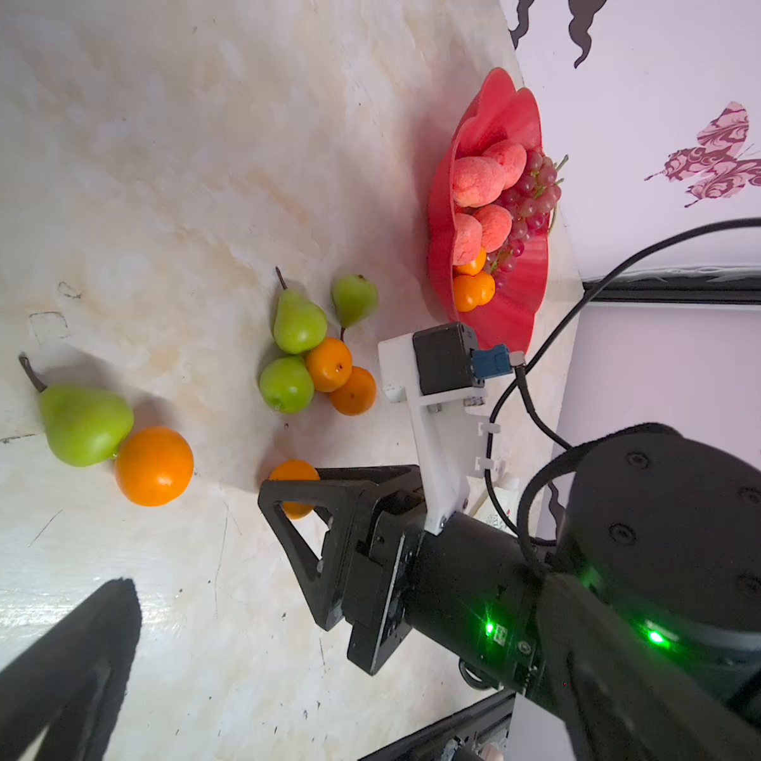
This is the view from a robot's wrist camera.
In the camera view, which way is the red bowl at pixel <504, 115> from the pear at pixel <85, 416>: left or right? -> right
Can you tell me if the red bowl at pixel <504, 115> is right or left of the orange at pixel <153, 468> in this shot? -> right
In this wrist-camera image, is the red bowl at pixel <504, 115> farther from the camera than the orange at pixel <153, 468> or closer to it? -> farther
To get the pear onto the red bowl at pixel <504, 115>, is the required image direction down or up? -> up
